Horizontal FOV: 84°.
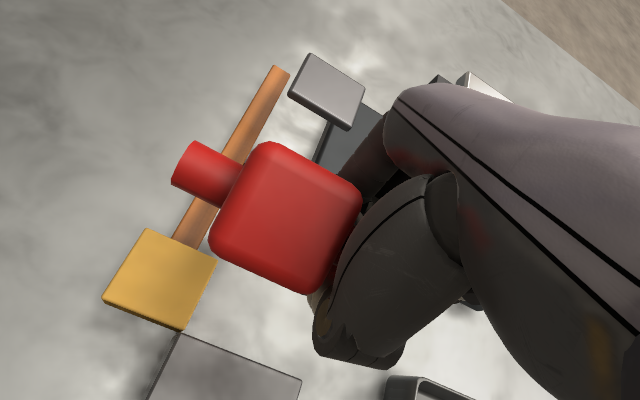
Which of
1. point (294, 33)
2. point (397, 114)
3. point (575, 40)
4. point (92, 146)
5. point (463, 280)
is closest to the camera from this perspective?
point (463, 280)

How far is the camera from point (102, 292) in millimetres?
256

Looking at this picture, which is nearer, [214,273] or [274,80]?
[214,273]

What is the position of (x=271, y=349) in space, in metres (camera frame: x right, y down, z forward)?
(-0.040, 0.122, 0.290)

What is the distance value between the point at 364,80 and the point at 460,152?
0.412m

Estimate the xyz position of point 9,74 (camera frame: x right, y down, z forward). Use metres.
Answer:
(-0.247, -0.100, 0.283)

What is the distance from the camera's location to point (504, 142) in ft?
0.216

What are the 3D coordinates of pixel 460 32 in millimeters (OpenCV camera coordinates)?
(242, -288, 611)

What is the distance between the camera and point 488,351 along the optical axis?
0.382 m

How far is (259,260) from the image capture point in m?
0.095

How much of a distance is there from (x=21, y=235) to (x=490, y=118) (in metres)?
0.302

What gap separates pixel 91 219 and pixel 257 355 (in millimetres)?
166

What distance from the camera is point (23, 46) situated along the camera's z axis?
29.6cm

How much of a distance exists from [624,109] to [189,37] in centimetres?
91.8

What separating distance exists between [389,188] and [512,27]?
736 millimetres

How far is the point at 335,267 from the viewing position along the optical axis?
0.410 ft

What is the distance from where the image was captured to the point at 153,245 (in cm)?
25.5

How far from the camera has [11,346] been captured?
8.85 inches

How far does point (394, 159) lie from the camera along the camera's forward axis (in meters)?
0.110

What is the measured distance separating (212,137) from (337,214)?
270 mm

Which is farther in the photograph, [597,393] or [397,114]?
[397,114]

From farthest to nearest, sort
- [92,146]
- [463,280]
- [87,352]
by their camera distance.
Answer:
[92,146] → [87,352] → [463,280]

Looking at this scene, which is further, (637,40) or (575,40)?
(637,40)
